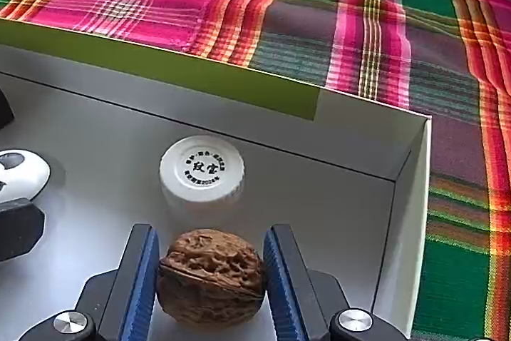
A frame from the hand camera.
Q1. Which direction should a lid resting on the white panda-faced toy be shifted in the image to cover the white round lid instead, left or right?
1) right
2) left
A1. 1) right

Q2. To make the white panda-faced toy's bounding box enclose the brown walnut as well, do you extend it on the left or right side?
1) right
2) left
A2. 1) right

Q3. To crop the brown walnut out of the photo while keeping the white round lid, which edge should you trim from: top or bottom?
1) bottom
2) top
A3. 1) bottom

